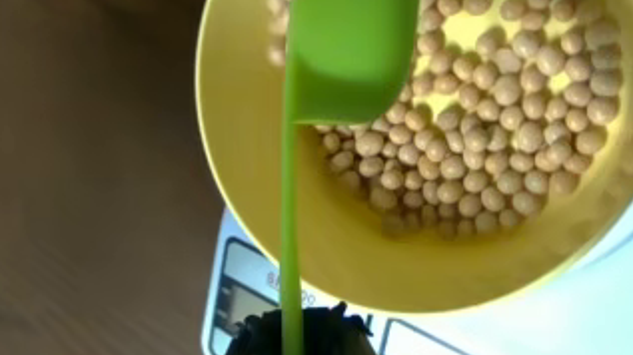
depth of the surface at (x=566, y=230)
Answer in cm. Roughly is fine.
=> The surface at (x=566, y=230) lies at roughly 15 centimetres from the camera.
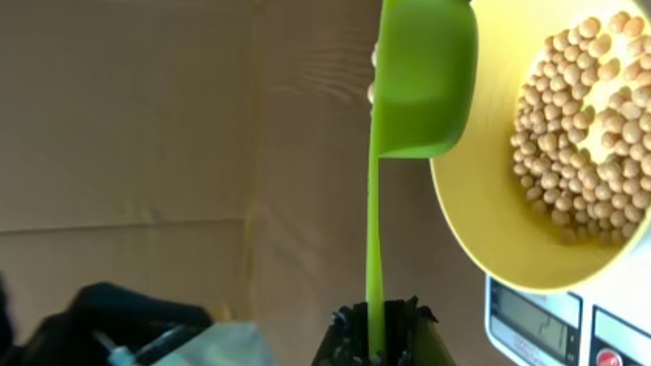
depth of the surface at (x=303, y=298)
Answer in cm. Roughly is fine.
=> The surface at (x=303, y=298) lies at roughly 70 centimetres from the camera.
